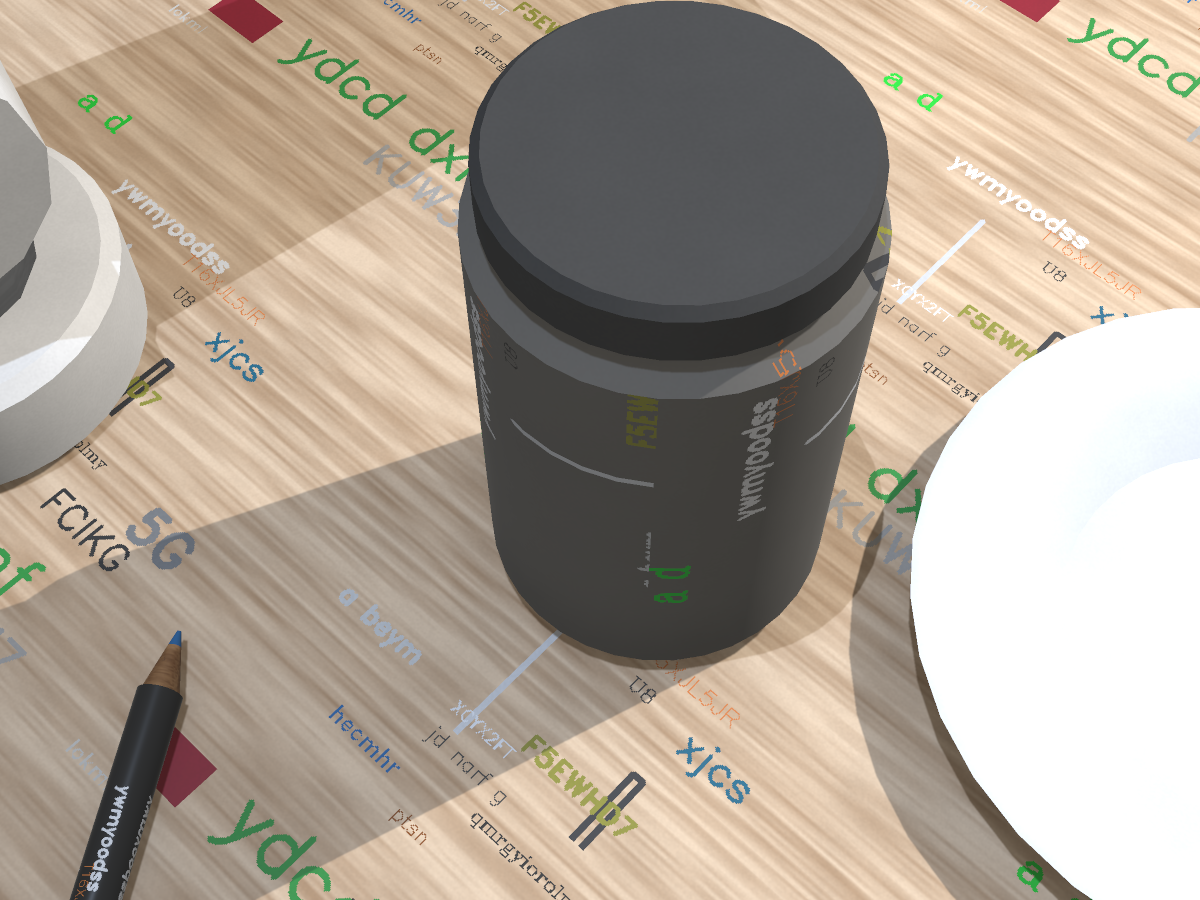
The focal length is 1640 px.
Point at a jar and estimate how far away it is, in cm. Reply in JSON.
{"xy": [669, 316], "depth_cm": 26.5}
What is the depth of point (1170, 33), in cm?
48.3
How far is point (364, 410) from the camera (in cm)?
41.6
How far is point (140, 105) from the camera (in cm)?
46.9
